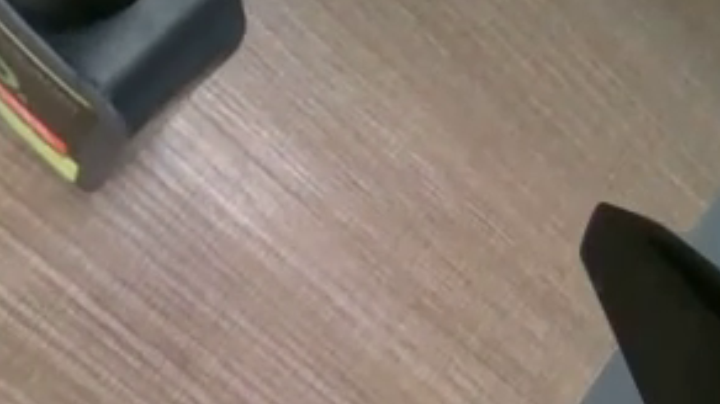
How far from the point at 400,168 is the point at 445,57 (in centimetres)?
3.8

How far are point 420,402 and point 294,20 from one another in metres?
0.13

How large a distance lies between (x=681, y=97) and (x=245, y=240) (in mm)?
166

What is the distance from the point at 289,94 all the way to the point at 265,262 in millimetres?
51

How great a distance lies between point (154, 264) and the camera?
9.09 inches

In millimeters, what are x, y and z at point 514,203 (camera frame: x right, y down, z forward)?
(49, 1, 281)

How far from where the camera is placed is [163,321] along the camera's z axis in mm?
231

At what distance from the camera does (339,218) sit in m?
0.25

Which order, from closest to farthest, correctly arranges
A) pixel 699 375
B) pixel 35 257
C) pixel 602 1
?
pixel 699 375
pixel 35 257
pixel 602 1

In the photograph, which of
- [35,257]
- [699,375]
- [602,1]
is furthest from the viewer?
[602,1]

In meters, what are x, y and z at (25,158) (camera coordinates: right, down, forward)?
(-0.096, -0.013, 0.220)

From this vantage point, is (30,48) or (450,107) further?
(450,107)

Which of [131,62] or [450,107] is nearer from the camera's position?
[131,62]

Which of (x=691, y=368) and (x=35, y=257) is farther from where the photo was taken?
(x=35, y=257)

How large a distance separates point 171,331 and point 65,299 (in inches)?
1.29

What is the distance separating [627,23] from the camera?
302 millimetres

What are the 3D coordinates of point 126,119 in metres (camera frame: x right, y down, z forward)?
(-0.041, -0.015, 0.139)

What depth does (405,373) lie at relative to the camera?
26.3 cm

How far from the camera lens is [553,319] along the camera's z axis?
0.938ft

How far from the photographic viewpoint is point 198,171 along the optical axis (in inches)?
9.33

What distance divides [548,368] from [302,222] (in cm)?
10.1

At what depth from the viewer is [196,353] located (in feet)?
0.77

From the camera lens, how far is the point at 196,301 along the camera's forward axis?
235 millimetres
